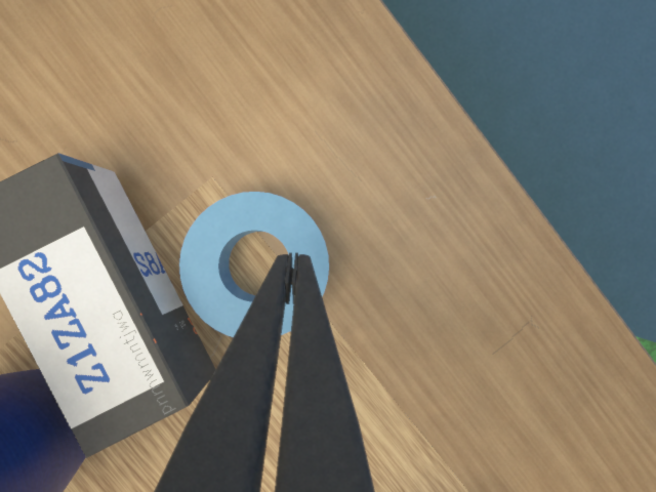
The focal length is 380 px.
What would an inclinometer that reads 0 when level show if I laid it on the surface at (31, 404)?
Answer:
81 deg
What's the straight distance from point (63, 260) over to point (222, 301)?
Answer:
6.2 cm
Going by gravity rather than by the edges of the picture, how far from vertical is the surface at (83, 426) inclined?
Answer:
90 deg
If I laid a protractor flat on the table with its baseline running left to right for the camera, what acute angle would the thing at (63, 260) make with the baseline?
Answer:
63 deg
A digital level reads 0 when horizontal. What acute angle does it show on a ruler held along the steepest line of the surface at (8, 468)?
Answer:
84 deg
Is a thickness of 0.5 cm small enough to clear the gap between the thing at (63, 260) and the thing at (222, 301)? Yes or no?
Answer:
Yes
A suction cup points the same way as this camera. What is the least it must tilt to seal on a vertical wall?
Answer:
89 deg
